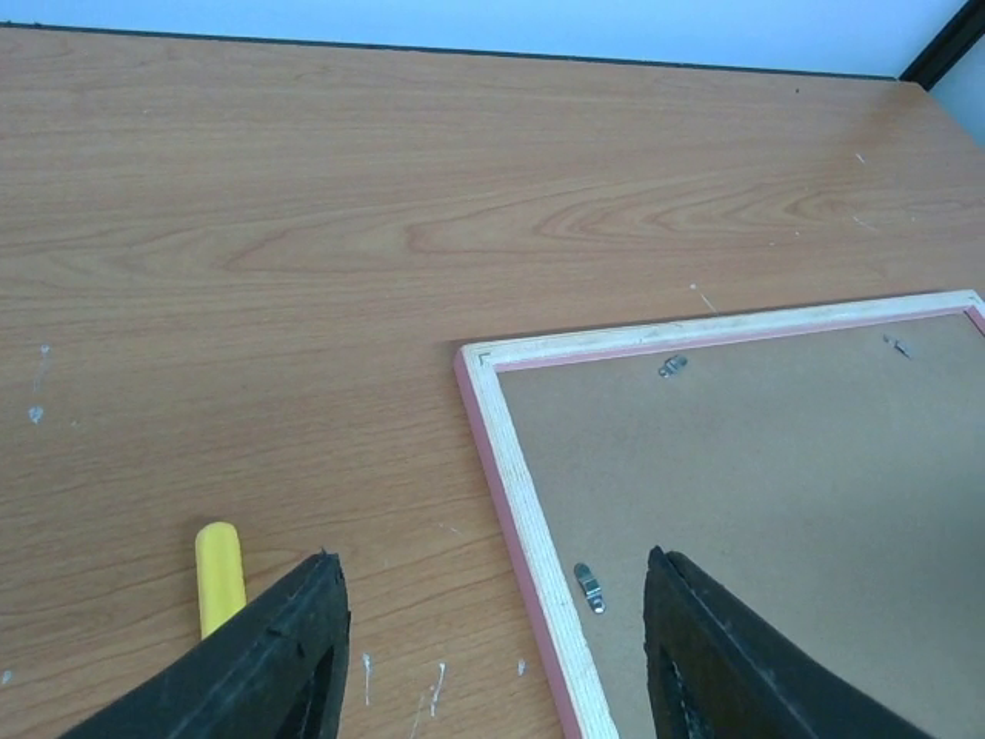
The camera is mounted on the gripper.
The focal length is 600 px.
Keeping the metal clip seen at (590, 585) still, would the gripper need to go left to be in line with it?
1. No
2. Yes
1
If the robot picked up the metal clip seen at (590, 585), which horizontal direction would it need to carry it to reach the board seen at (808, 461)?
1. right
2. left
1
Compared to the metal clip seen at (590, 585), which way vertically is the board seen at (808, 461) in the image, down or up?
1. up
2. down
1
